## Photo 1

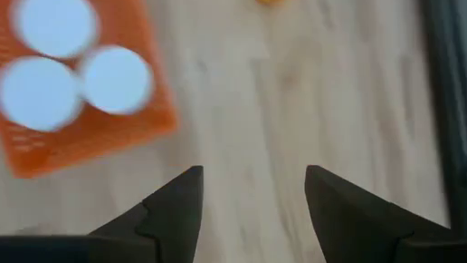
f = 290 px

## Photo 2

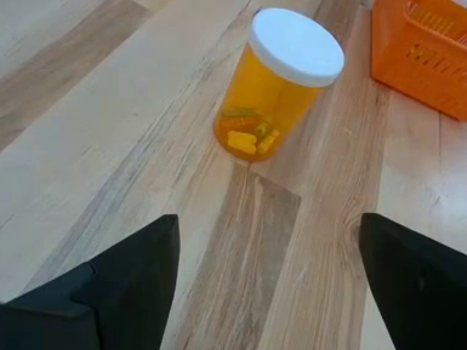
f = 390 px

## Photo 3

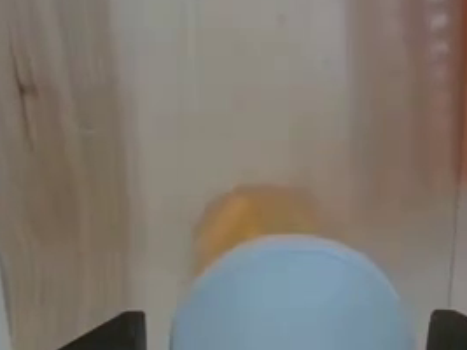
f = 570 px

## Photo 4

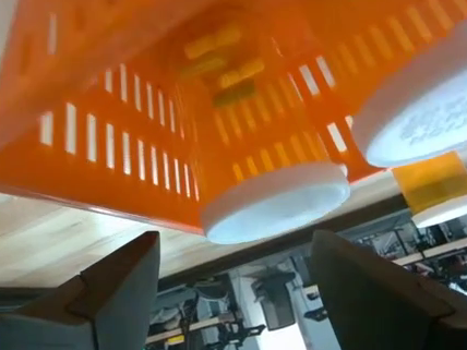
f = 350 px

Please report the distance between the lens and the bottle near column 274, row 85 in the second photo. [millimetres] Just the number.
170

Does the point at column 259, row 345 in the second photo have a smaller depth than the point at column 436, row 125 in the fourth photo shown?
no

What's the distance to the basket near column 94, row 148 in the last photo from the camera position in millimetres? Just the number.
93

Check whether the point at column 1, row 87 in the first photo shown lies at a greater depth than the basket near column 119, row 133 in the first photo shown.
no

